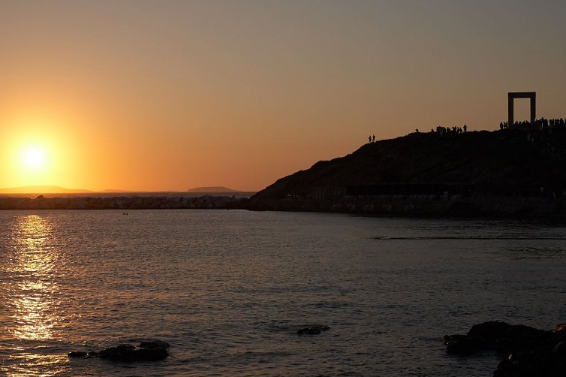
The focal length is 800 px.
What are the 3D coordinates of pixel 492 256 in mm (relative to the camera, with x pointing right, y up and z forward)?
(14388, -4686, 54750)

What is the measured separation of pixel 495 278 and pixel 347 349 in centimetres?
2092

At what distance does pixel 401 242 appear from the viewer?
72.3 m

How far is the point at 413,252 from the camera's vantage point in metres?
60.2

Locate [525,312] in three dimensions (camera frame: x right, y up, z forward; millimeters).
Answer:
(8894, -4568, 29149)

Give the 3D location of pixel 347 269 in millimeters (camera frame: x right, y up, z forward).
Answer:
(3901, -4958, 48338)

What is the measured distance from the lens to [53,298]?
1462 inches

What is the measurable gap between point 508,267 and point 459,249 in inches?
603

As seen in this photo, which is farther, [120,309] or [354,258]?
[354,258]

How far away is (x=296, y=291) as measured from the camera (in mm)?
37690

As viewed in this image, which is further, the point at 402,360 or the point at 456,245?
the point at 456,245

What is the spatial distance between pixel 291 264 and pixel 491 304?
890 inches

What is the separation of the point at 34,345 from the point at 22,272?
29846 mm

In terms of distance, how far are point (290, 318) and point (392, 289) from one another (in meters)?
9.76

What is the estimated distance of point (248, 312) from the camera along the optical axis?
30884 mm

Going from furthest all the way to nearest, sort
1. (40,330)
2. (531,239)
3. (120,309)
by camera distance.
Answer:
(531,239), (120,309), (40,330)

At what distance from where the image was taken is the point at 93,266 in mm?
54828

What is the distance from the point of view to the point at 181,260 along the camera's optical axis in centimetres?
5788

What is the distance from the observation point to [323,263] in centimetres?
5334

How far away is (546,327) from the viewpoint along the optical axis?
25.3m

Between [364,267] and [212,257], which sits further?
[212,257]

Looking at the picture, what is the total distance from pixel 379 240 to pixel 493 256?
879 inches

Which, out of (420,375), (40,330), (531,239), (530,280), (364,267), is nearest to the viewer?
(420,375)
